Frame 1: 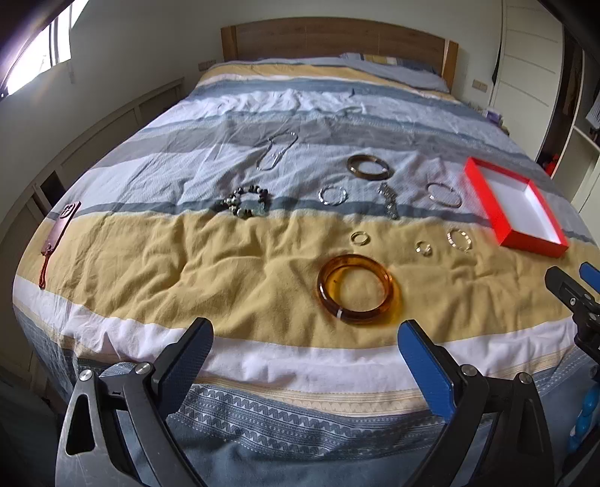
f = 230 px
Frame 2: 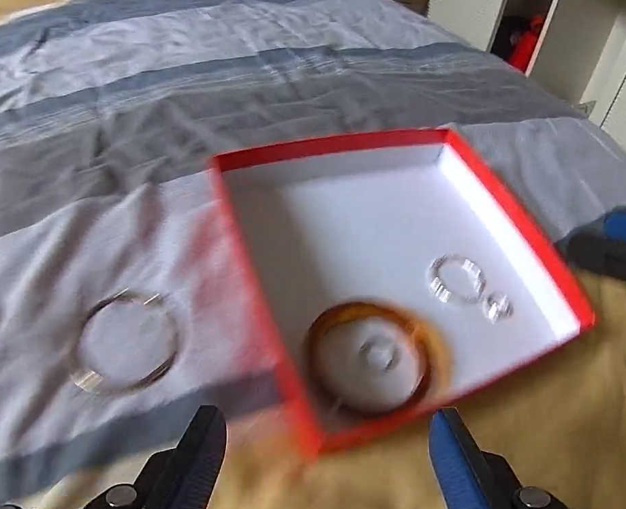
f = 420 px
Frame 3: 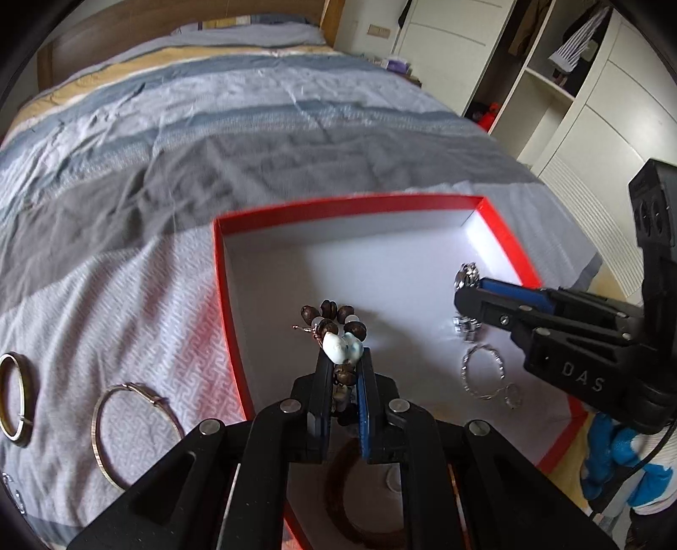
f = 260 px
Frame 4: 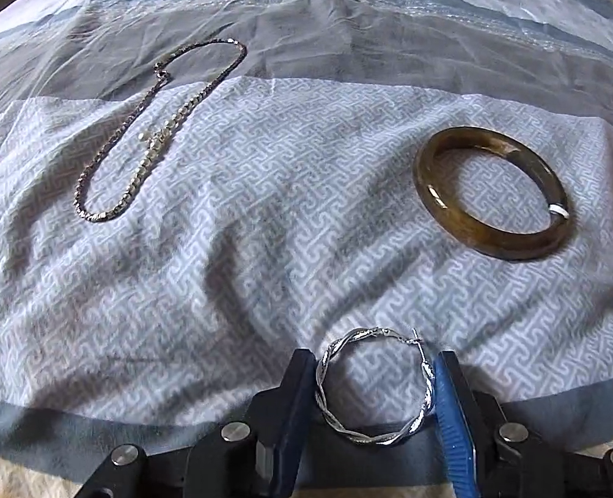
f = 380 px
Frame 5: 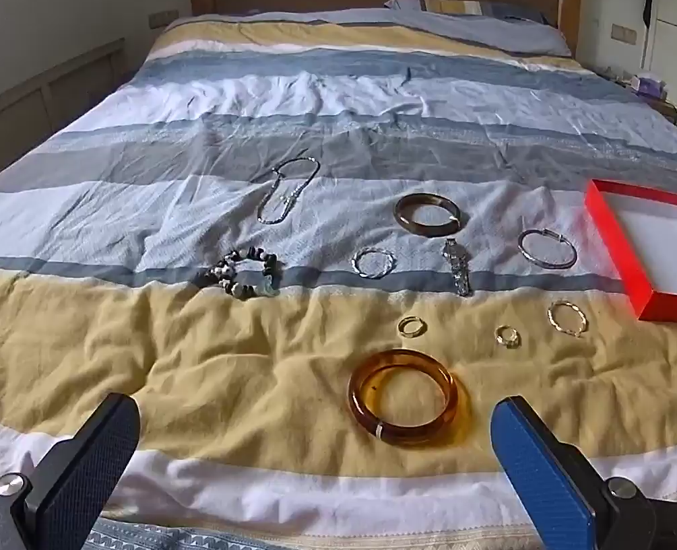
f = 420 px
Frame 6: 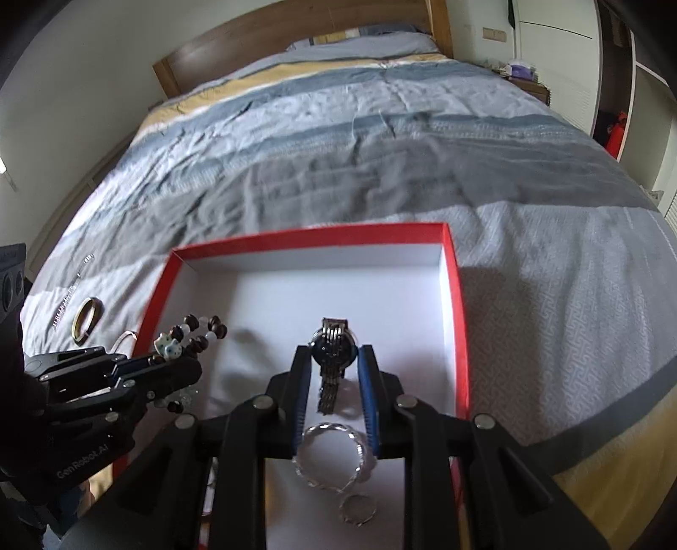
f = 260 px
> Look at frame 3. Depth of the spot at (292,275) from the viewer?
About 15.7 cm.
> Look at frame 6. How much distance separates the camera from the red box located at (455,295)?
About 11.4 cm.
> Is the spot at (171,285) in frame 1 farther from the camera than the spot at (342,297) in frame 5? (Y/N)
N.
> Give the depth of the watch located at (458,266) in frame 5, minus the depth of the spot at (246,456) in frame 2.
19.7 cm.
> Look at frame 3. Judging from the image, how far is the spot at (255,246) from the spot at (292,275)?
About 2.9 cm.
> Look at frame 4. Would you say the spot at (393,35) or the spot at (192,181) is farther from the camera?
The spot at (393,35).
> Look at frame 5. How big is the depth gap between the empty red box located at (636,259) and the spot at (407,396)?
About 6.3 cm.
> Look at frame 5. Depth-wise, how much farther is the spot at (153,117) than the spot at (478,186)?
About 26.3 cm.
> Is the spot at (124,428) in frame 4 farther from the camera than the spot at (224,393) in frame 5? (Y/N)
N.
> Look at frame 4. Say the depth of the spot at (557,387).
About 10.1 cm.
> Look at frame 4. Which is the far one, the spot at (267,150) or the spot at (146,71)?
The spot at (146,71).
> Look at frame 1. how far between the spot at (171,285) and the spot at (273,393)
About 16.6 cm.
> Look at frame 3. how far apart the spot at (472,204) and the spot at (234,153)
About 23.4 cm.
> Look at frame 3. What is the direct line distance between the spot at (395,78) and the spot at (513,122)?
About 95.0 cm.
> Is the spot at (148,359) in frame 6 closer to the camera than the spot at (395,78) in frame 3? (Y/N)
Y.
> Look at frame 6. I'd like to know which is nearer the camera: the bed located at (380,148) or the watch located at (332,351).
The watch.
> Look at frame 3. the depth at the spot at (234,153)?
About 22.6 cm.
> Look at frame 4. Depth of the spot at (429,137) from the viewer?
About 16.7 cm.
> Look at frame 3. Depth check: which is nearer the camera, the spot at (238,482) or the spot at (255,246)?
The spot at (238,482).
